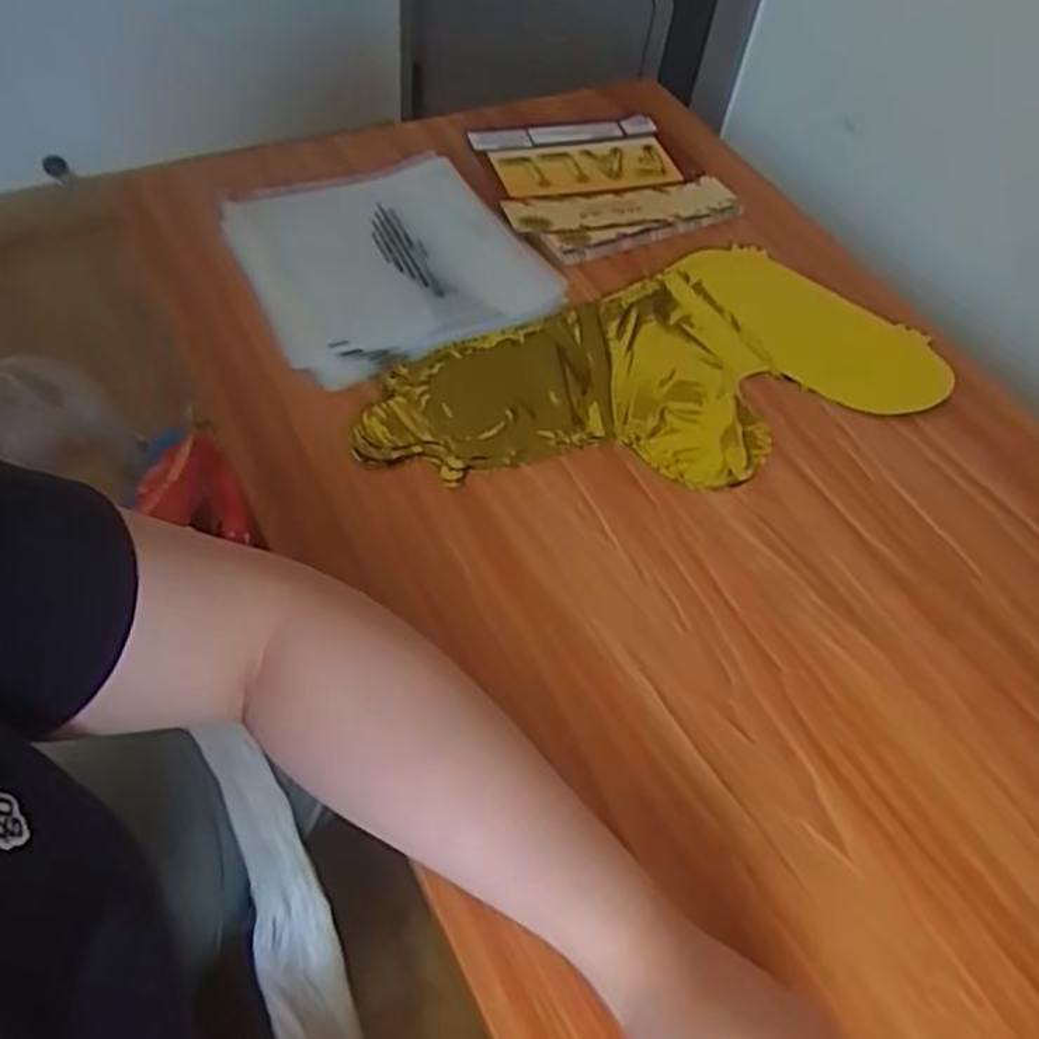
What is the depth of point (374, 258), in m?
0.688
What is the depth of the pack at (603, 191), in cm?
79.0
